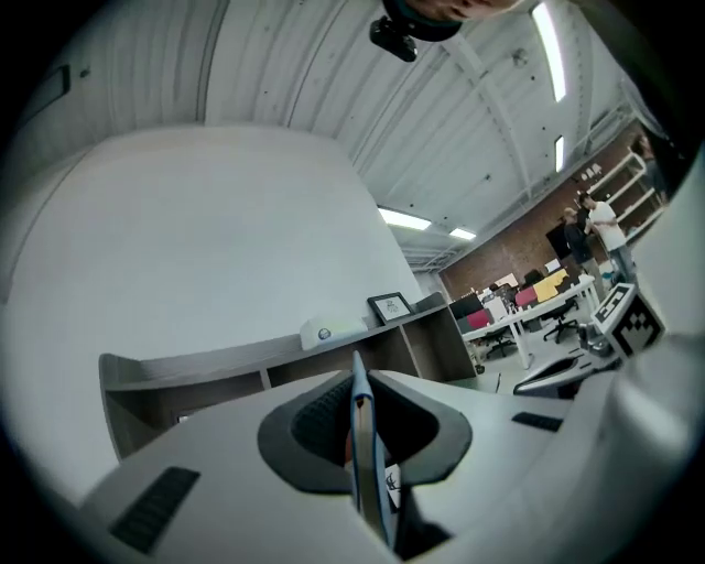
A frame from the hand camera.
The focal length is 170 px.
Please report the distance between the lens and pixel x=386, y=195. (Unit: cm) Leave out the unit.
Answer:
211.4
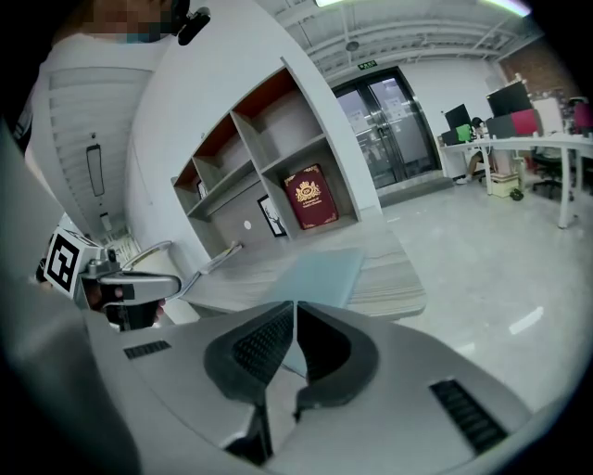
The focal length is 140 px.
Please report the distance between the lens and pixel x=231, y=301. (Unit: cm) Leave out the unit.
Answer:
29.0
